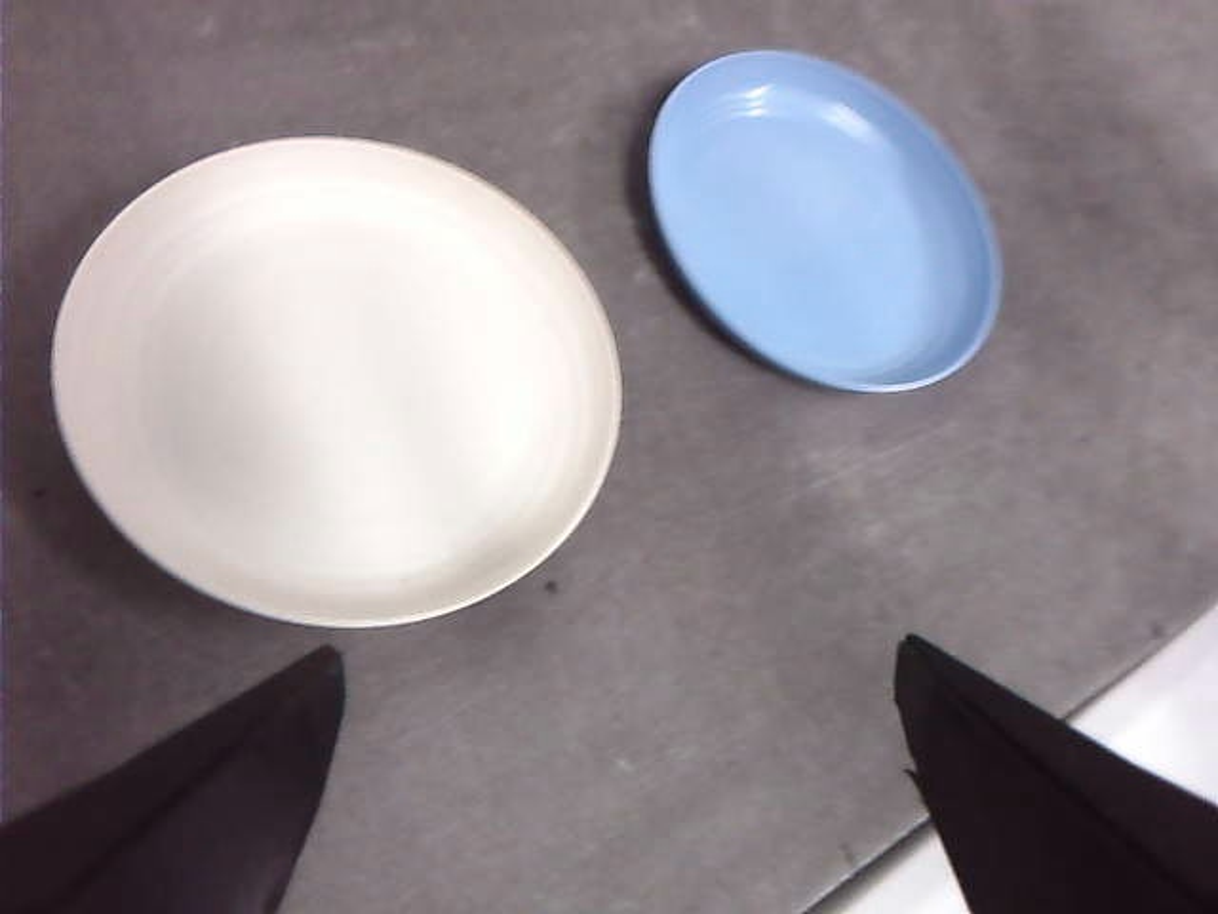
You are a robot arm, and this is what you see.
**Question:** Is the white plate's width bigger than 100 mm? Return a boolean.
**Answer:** True

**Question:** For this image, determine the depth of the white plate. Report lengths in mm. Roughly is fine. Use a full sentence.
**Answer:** Seen from the camera, the white plate lies at a depth of 346 mm.

